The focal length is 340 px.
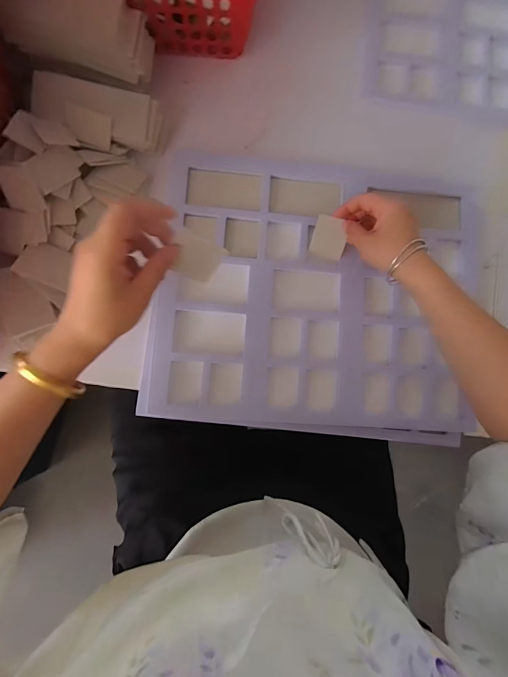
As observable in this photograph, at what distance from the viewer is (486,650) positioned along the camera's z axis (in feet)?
0.699

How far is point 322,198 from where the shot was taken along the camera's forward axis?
1.554ft

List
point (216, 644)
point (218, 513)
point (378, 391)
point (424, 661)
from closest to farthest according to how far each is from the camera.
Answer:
1. point (424, 661)
2. point (216, 644)
3. point (218, 513)
4. point (378, 391)

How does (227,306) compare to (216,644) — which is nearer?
(216,644)

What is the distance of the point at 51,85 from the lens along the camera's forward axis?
41.0 centimetres

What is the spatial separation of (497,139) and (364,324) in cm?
35.6

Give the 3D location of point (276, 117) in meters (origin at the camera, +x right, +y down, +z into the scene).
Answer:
(0.032, -0.320, 0.497)

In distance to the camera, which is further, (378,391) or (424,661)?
(378,391)

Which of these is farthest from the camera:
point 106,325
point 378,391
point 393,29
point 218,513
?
point 393,29

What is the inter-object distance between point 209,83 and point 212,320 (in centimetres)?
34.3

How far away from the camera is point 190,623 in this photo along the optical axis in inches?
9.05

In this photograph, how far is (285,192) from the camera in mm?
472

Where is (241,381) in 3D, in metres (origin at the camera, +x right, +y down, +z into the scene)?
(-0.015, 0.055, 0.437)

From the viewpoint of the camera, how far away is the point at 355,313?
0.457m

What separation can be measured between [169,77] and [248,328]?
37.0 cm

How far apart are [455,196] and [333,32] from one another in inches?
11.92

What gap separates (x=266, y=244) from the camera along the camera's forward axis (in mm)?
459

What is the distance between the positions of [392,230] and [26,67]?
0.491 metres

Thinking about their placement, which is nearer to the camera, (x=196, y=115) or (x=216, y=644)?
(x=216, y=644)

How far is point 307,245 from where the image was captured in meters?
0.463

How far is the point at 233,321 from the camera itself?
448 mm

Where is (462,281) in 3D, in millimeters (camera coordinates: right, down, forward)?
(287, -78, 473)

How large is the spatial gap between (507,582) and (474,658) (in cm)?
5.6
